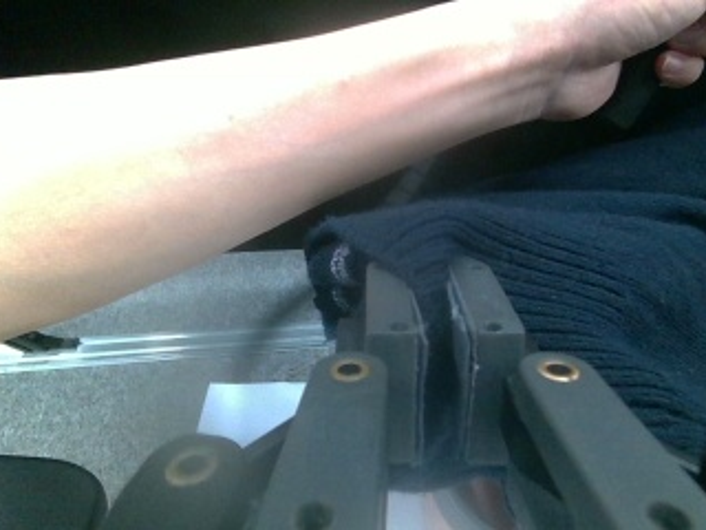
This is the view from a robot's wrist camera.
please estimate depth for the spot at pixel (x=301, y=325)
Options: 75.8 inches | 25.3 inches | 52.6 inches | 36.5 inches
52.6 inches
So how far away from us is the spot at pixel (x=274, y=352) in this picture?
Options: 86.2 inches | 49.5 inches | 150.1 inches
49.5 inches
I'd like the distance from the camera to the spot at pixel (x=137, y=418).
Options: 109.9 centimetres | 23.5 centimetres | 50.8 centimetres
109.9 centimetres
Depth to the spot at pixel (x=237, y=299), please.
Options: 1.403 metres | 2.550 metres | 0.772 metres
1.403 metres
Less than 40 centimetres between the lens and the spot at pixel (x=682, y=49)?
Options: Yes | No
Yes
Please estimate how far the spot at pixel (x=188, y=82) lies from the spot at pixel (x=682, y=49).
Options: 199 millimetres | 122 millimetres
199 millimetres
